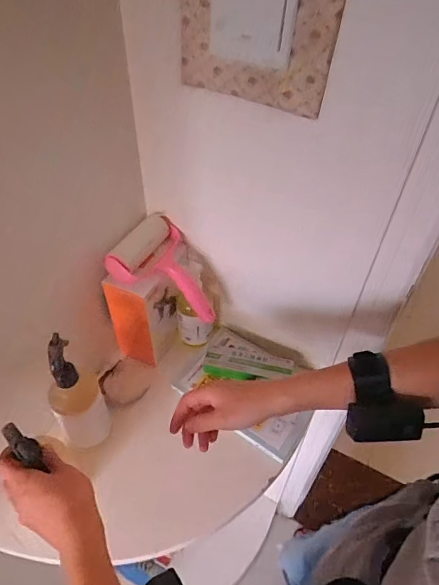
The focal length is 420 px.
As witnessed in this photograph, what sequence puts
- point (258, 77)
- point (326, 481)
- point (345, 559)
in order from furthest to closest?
point (326, 481)
point (258, 77)
point (345, 559)

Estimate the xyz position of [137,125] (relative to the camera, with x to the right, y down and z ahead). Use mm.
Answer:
(-109, -223, 557)

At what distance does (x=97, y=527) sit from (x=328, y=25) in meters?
0.48

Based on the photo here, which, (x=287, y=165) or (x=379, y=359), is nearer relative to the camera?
(x=379, y=359)

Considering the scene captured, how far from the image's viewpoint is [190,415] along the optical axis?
485 millimetres

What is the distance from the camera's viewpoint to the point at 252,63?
0.43 m

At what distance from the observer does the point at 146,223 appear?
61.1 cm

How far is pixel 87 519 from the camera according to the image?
14.56 inches

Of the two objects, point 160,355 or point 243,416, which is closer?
point 243,416

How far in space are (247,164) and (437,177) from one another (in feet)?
0.75

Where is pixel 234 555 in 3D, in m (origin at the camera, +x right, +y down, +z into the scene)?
(0.040, 0.720, 1.141)

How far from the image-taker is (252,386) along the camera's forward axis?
0.46m

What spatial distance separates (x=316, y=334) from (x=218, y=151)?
12.32 inches

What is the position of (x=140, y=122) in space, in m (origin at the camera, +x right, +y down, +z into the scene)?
(-0.105, -0.225, 0.551)

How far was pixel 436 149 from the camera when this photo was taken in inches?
15.00

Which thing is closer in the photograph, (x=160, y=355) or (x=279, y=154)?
(x=279, y=154)

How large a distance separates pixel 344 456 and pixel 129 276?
3.745 ft

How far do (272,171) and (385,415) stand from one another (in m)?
0.32

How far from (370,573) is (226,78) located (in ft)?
1.62

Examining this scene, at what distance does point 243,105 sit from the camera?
18.04 inches

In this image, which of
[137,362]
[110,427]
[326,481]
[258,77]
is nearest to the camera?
[258,77]

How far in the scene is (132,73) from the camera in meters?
0.50

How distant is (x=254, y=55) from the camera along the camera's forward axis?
420 mm
